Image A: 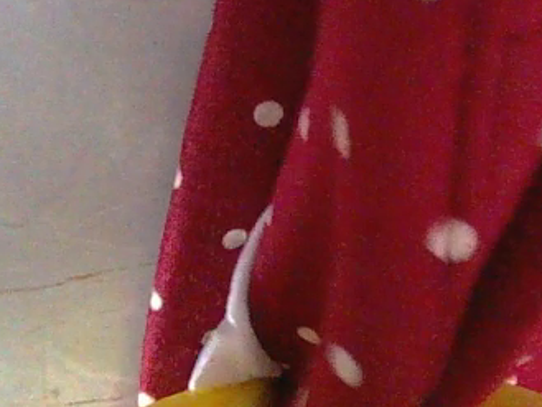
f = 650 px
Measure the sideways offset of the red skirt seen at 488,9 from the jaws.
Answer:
My estimate is 1.0 cm to the right.
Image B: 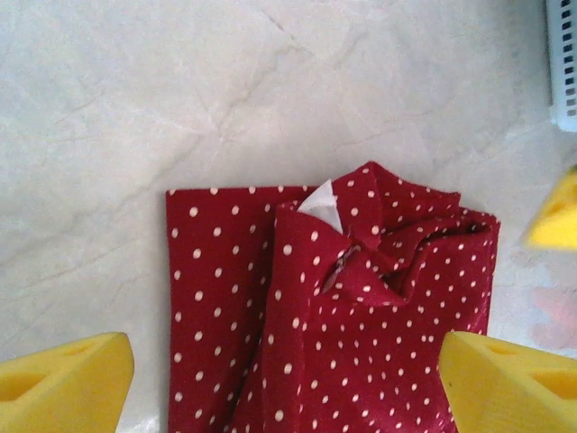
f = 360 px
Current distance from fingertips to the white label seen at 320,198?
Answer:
8.0 cm from the fingertips.
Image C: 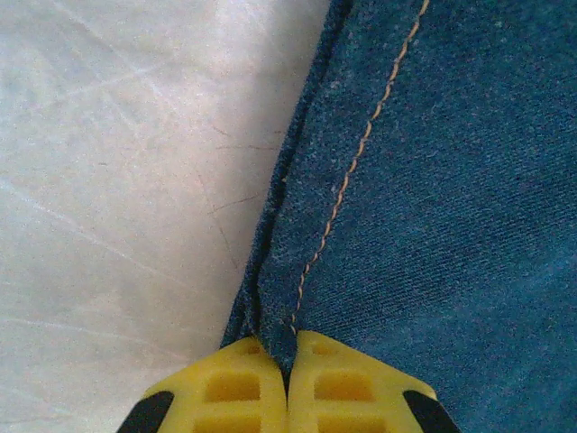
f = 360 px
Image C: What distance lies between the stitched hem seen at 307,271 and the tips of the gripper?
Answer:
Distance is 2.7 cm.
